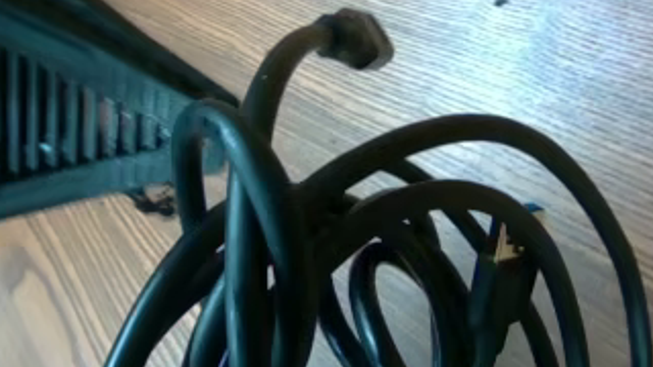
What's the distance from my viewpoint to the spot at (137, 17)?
About 519 mm.
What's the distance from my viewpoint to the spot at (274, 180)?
About 90 mm.
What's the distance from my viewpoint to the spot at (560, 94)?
About 270 mm.
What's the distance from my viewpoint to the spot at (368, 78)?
About 338 mm.
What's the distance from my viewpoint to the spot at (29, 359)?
About 495 mm.
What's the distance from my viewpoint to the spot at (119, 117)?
About 153 mm.
